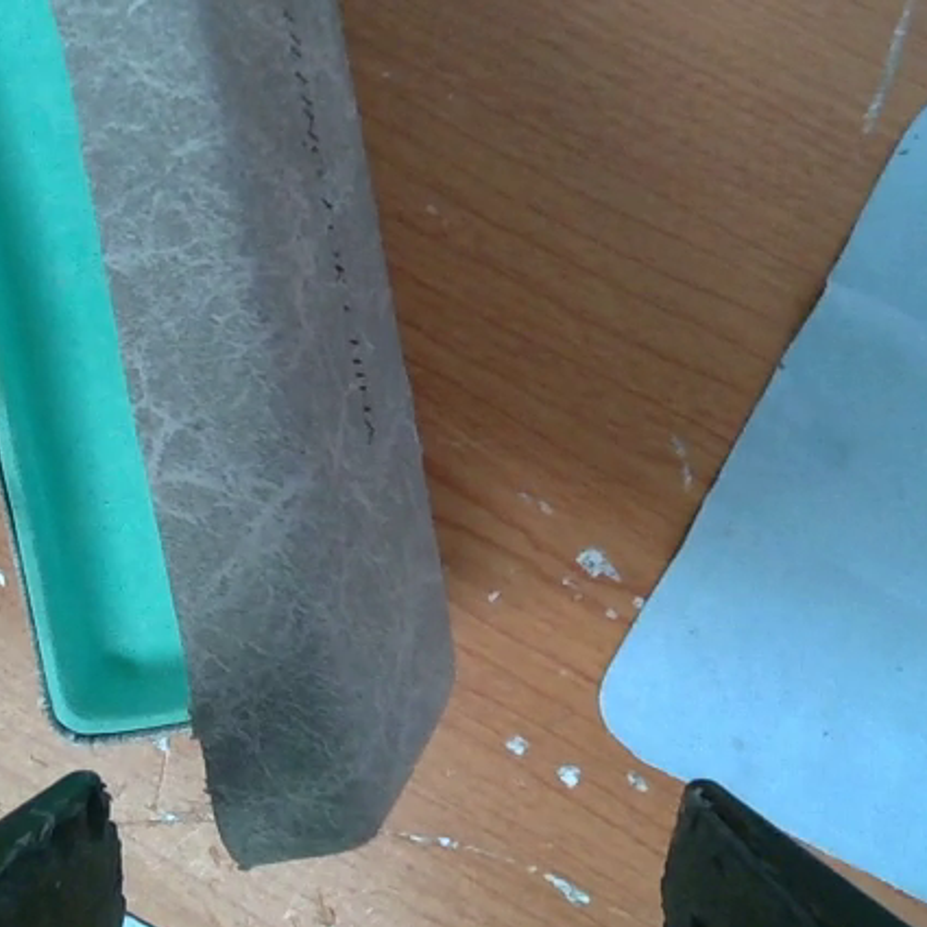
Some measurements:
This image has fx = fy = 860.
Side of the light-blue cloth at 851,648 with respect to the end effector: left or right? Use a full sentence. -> Aligning the TCP with the light-blue cloth at 851,648 requires a shift to the right.
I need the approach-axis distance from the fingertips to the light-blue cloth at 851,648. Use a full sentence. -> The remaining forward travel before the fingers are even with the light-blue cloth at 851,648 is 6.8 centimeters.
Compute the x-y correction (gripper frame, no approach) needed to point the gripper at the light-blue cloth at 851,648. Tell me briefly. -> The gripper should go 9.1 centimeters right and 2.7 centimeters down.
